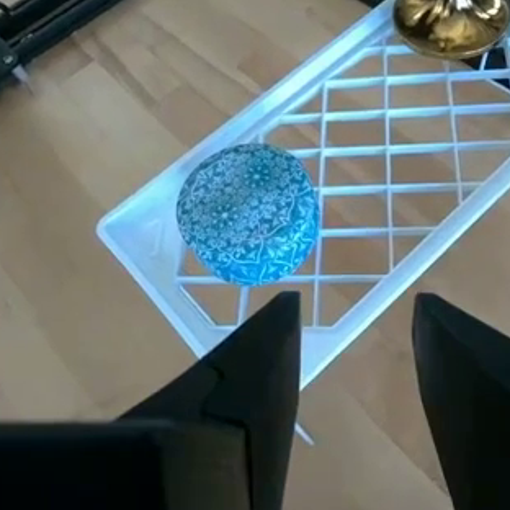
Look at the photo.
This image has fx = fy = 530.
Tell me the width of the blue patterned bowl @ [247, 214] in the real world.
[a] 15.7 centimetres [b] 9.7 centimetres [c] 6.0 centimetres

c

